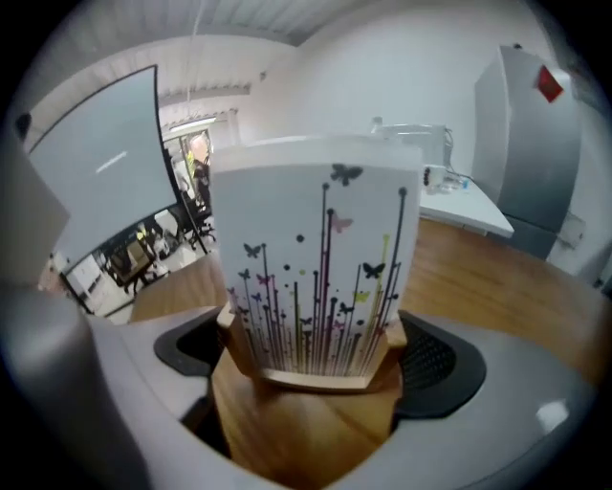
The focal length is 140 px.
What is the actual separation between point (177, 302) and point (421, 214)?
599 mm

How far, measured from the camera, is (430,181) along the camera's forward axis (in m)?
0.350

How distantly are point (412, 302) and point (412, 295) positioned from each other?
0.037ft

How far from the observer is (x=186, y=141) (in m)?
2.458

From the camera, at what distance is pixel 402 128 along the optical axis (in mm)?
449

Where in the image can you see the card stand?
(316,269)

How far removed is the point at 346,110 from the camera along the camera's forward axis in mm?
1180

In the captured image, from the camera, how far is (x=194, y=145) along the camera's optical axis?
2.602m

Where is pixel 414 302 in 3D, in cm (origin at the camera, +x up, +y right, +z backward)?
(-7.3, 12.9, -14.3)

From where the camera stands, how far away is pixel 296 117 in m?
1.662

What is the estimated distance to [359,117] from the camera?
1.136 metres

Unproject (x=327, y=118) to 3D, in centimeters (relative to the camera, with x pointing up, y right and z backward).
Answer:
(146.1, 23.7, -137.9)

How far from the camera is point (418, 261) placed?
19.1 centimetres

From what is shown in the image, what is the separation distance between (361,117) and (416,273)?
1639mm
